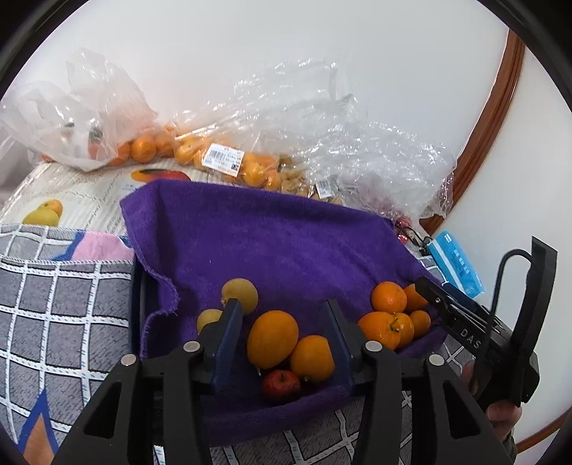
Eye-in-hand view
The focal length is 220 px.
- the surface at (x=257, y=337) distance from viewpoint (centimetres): 13
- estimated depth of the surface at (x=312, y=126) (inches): 12
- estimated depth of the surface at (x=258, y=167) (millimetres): 288
